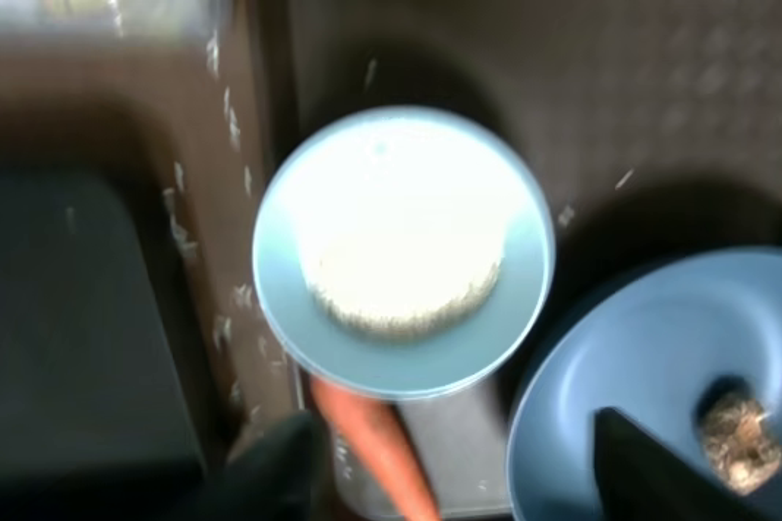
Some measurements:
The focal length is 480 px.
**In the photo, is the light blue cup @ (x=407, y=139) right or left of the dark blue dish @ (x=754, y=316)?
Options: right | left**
left

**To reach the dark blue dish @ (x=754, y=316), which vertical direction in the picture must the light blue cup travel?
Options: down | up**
down

